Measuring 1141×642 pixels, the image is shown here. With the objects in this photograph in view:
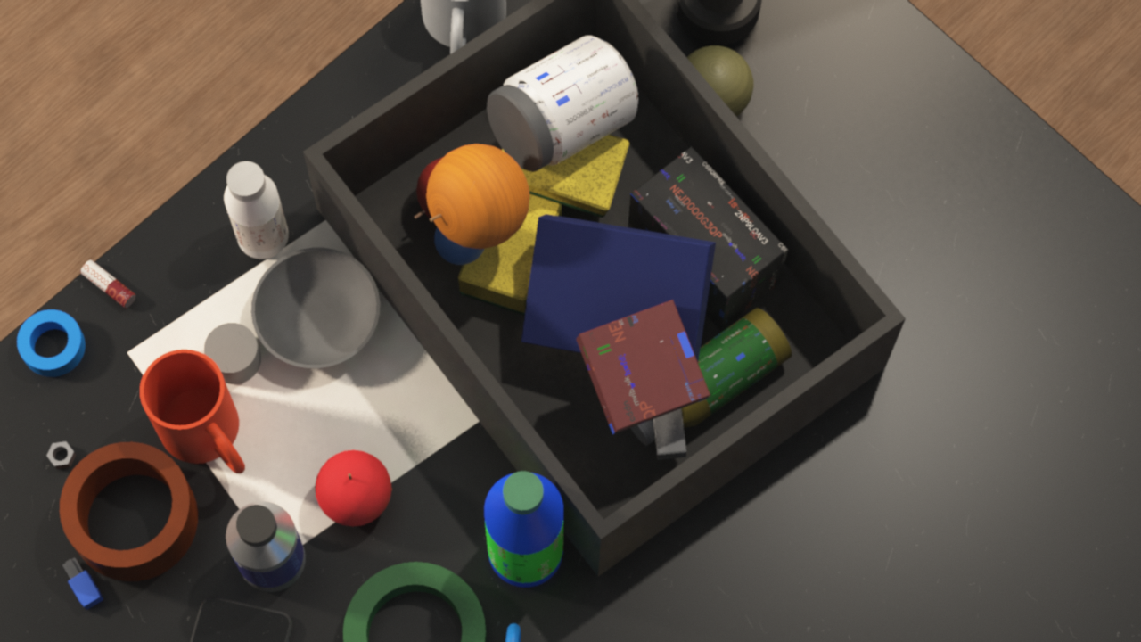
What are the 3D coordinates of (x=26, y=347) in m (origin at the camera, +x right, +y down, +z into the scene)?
(-0.450, 0.022, 1.949)

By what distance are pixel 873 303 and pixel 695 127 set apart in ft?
0.76

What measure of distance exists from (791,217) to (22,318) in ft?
4.27

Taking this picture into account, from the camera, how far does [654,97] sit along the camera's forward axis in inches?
79.90

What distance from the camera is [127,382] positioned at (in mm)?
1959

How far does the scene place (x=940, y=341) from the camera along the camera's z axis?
197.7 centimetres

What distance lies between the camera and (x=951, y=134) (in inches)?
80.37

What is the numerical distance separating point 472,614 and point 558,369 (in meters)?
0.22

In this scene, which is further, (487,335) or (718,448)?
(487,335)

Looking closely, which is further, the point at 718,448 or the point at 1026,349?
the point at 1026,349

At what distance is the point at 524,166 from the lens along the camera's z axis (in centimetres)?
192.5

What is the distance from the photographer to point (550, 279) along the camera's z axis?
1.90 metres

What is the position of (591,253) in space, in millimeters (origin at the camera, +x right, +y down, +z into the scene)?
(17, -54, 1893)

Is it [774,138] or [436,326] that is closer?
[436,326]

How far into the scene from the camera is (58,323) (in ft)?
6.42

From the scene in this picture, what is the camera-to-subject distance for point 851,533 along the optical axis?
192.0 cm

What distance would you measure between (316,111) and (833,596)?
23.98 inches
